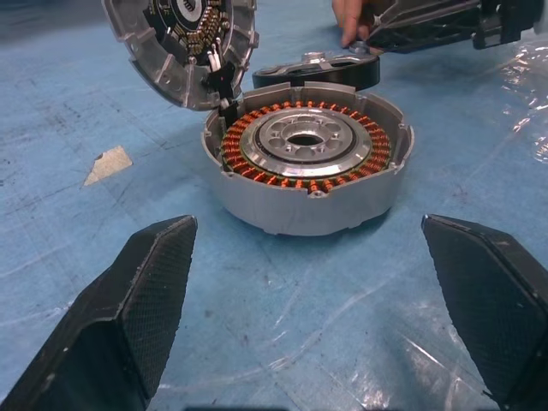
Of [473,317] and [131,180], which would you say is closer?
[473,317]

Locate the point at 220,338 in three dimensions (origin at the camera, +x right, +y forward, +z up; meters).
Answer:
(-0.018, 0.115, -0.045)

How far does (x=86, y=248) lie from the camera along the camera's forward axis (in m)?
0.15

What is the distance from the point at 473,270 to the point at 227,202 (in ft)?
0.30

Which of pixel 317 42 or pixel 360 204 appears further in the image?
pixel 317 42

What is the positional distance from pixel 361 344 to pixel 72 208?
0.478 feet

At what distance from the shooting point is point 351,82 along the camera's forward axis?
19.7 centimetres

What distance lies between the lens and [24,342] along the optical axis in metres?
0.12

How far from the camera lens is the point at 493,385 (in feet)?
0.23

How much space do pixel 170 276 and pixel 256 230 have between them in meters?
0.07

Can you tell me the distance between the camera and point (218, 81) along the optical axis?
0.16 m

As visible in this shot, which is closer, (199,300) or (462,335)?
(462,335)

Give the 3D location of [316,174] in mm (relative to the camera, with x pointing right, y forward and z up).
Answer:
(17, 134, 13)

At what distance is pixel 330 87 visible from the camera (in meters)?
0.18

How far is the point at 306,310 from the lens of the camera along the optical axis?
0.12 m

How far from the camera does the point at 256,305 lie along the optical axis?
0.406ft

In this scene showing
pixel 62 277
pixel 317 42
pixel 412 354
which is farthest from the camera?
pixel 317 42

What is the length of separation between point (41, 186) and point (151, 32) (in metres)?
0.11

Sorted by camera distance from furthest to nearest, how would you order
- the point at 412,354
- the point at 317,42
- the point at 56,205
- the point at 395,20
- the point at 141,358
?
the point at 317,42
the point at 395,20
the point at 56,205
the point at 412,354
the point at 141,358

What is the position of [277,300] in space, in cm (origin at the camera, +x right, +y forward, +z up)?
(0.1, 12.5, -3.4)

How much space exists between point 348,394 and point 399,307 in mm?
37

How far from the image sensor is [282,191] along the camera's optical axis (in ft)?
0.39

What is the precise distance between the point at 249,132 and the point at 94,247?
0.281ft
